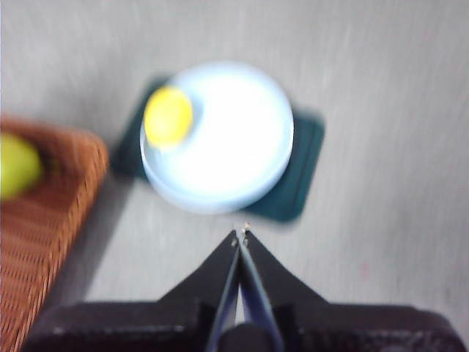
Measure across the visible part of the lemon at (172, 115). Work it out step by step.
Physical size ≈ 6.2 cm
Opposite edges: (144, 119), (192, 113)
Size in the image = √((192 − 144)² + (119 − 113)²) = 48 px
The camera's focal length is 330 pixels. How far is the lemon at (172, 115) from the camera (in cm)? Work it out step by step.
Depth = focal length × physical size / size in the image = 330 × 6.2 / 48 = 42.6 cm
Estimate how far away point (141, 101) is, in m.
0.49
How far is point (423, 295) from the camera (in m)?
0.36
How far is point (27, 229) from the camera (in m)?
0.41
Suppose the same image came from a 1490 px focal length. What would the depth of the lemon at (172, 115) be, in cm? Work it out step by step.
Depth = focal length × physical size / size in the image = 1490 × 6.2 / 48 = 192.5 cm
